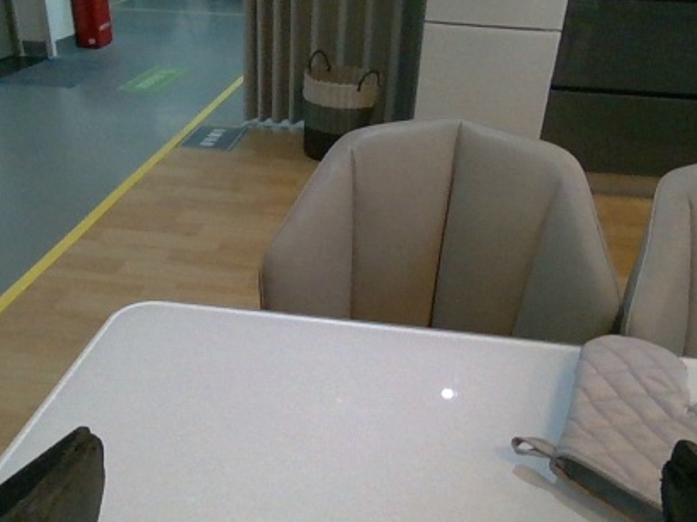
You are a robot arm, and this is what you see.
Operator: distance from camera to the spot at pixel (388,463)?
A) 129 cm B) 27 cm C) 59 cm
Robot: C) 59 cm
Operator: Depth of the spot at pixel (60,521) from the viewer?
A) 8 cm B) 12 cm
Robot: A) 8 cm
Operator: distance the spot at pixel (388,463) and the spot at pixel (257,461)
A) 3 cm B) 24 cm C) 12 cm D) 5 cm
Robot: C) 12 cm
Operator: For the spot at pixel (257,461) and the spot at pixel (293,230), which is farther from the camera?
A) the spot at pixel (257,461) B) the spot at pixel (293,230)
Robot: B) the spot at pixel (293,230)
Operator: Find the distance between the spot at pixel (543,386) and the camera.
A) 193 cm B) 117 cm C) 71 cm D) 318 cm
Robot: C) 71 cm
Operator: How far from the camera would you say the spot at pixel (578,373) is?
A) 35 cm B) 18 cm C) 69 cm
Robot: C) 69 cm
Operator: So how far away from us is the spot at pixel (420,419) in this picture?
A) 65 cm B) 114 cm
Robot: A) 65 cm
